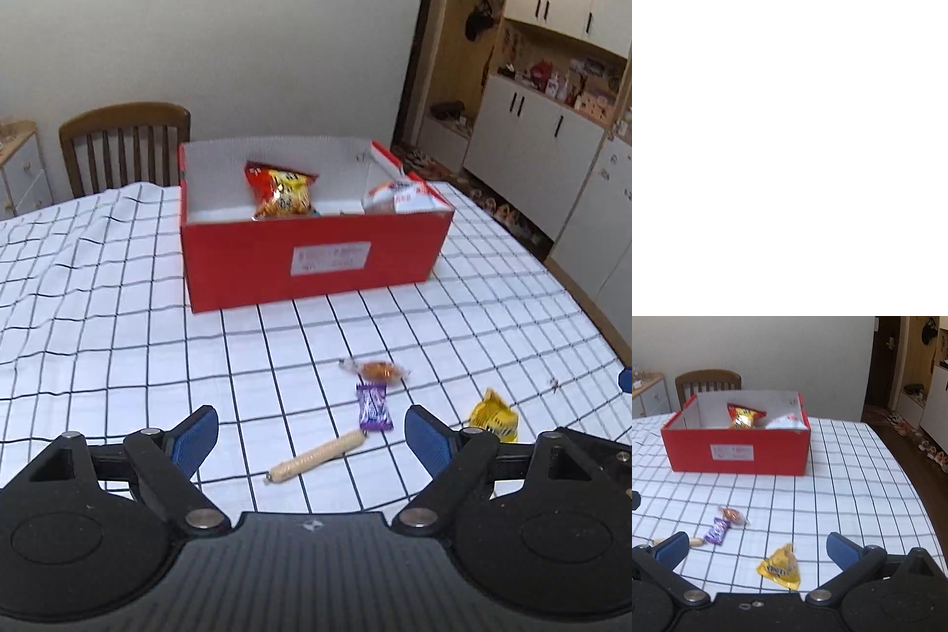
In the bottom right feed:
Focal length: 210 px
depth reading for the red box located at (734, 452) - 0.379 metres
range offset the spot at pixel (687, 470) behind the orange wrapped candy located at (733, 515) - 0.091 metres
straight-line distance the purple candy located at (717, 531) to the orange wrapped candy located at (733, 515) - 0.035 metres
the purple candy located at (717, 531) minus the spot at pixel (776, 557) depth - 0.052 metres
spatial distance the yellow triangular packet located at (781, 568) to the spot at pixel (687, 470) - 0.291 metres
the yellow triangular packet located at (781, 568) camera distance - 0.241 metres
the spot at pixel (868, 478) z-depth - 0.438 metres
